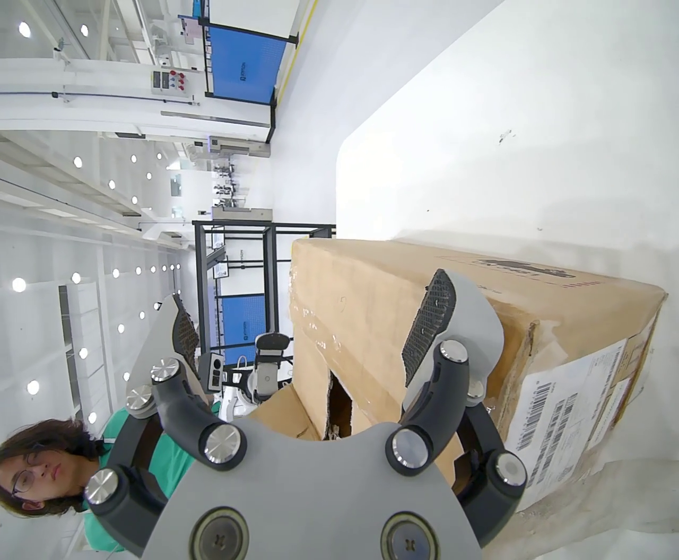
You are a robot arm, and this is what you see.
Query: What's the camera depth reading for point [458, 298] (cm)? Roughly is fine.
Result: 9
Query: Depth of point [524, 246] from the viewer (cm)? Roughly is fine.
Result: 22
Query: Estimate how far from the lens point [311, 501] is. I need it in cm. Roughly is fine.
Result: 5
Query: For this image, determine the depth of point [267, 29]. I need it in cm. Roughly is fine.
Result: 278
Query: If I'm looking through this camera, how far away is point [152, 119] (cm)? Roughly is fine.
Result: 328
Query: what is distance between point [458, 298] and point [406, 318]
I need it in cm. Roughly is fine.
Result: 6
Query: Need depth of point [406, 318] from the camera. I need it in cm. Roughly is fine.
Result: 15
